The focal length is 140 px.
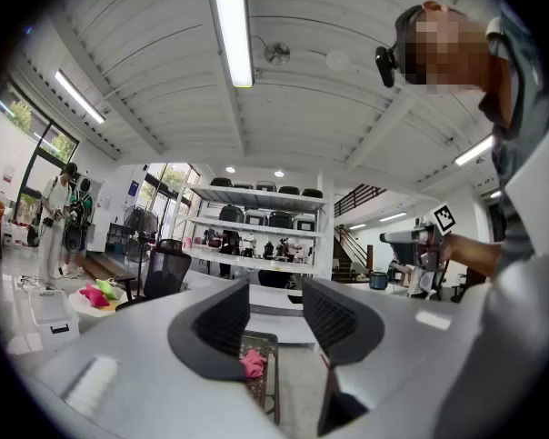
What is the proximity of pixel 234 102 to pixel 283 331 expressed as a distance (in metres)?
2.871

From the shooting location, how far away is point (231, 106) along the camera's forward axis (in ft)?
4.154

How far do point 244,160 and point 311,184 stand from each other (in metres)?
4.849

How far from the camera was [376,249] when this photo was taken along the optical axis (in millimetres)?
5115

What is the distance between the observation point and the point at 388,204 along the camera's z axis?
359.8cm

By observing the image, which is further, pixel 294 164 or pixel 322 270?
pixel 294 164

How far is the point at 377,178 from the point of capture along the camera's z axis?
2331mm

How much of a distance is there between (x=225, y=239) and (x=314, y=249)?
211.3 centimetres

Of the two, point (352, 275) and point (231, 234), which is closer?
point (352, 275)

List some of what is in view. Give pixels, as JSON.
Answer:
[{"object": "pink cloth", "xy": [253, 364]}]

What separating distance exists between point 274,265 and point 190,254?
986mm

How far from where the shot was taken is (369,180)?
2.327 meters

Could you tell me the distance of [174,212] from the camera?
154.2 centimetres

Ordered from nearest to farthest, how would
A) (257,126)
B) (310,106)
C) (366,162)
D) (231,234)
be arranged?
(310,106) → (257,126) → (366,162) → (231,234)

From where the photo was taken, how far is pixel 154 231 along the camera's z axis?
13.161ft

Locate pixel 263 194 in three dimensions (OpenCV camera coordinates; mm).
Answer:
(-137, -308, 1622)

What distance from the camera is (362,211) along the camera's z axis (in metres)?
4.851

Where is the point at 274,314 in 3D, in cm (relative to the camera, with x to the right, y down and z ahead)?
(0.1, 141.3, 179.6)
